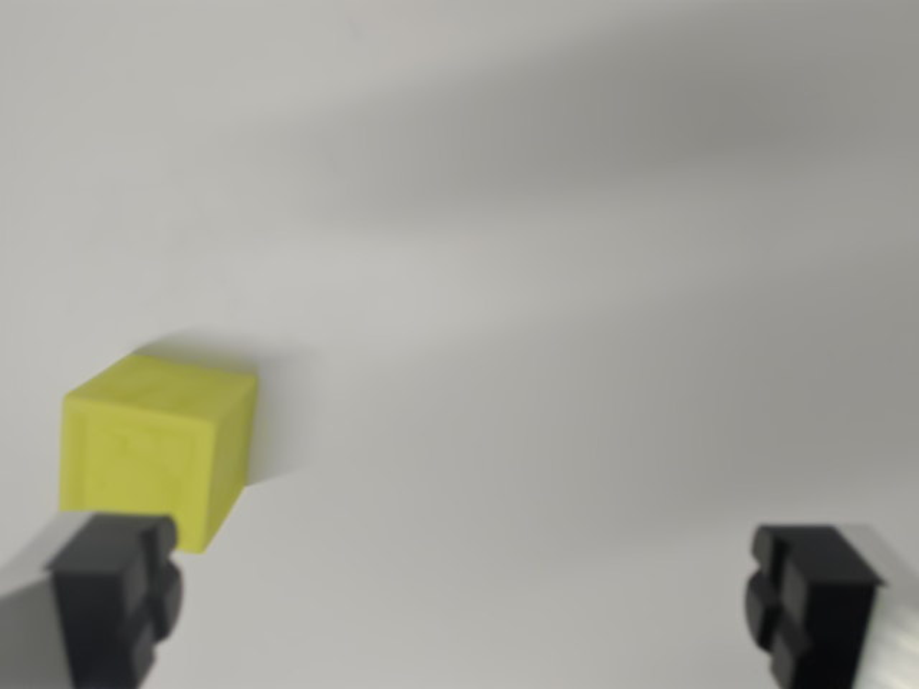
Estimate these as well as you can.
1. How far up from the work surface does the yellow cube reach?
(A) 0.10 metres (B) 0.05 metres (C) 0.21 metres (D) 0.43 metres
(B)
